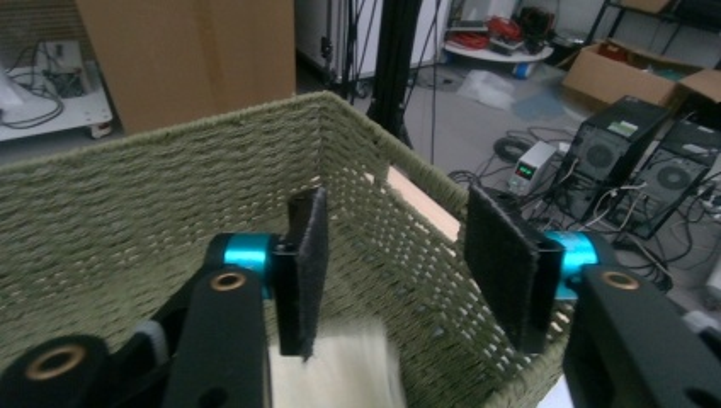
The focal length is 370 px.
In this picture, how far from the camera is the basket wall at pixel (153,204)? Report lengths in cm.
27.9 cm or so.
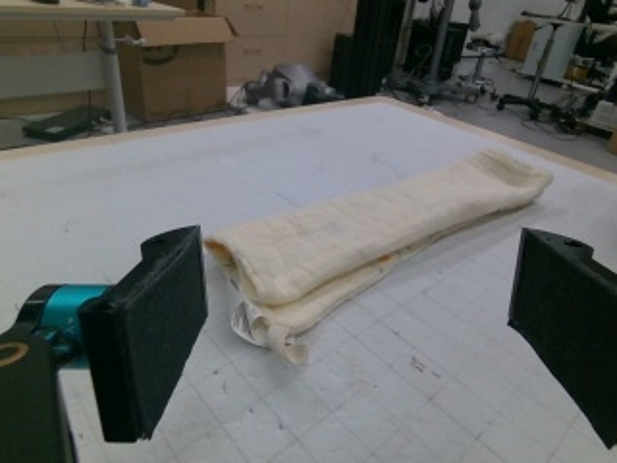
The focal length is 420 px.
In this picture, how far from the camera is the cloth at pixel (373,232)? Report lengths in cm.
26.4 cm or so.
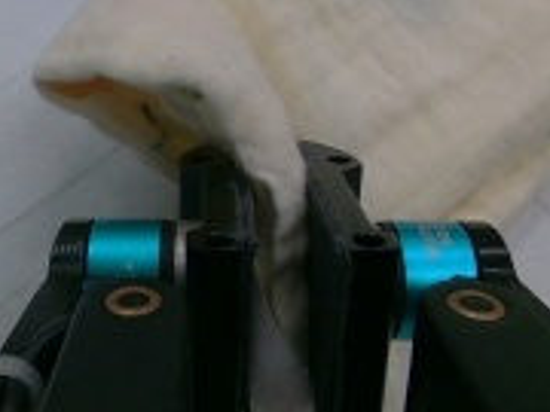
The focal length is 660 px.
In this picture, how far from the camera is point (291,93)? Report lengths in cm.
10.1 cm or so.
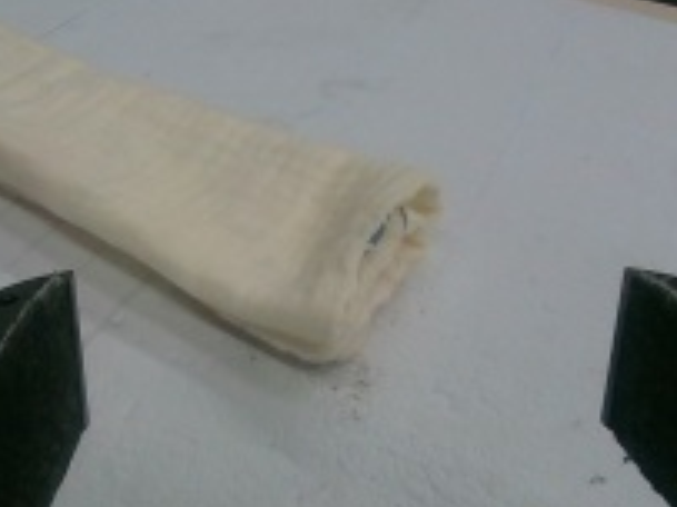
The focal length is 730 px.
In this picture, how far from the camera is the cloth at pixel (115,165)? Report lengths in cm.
22.0 cm or so.
